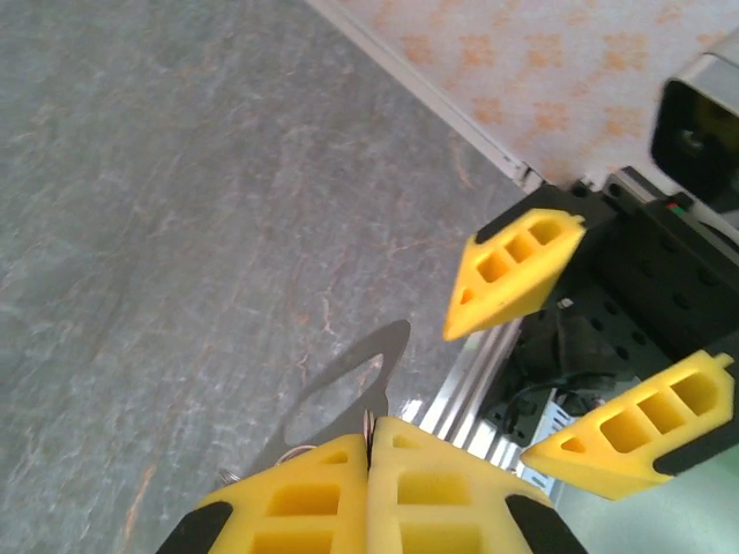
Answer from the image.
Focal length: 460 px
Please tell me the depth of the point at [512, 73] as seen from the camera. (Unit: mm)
Estimated at 633 millimeters.
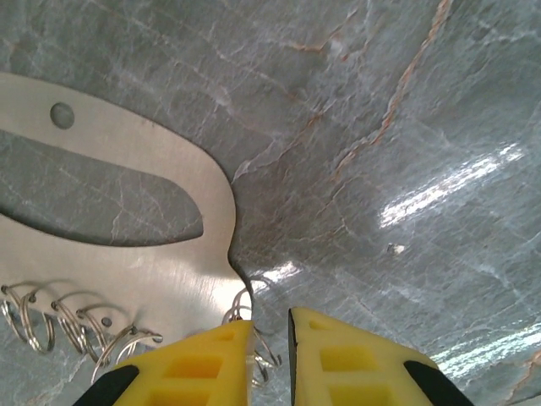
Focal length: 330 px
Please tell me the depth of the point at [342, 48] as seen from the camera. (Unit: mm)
Estimated at 91 millimeters.
